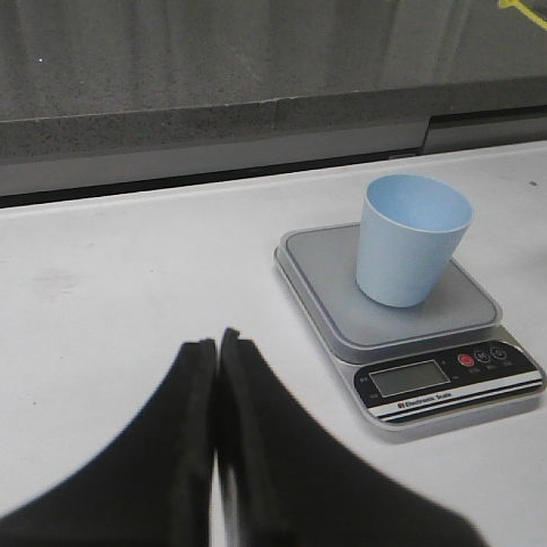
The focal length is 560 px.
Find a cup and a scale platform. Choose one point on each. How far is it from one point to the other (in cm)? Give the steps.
Cup: pixel (409, 211), depth ≈ 44.3 cm
Scale platform: pixel (437, 359), depth ≈ 41.6 cm
Gap across the image ≈ 11.2 cm
Depth gap = 44.3 − 41.6 = 2.7 cm
Distance = √(gap across the image² + depth gap²) = √(11.2² + 2.7²) = 11.5 cm
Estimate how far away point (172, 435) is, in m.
0.079
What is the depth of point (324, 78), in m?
0.657
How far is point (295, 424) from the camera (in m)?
0.083
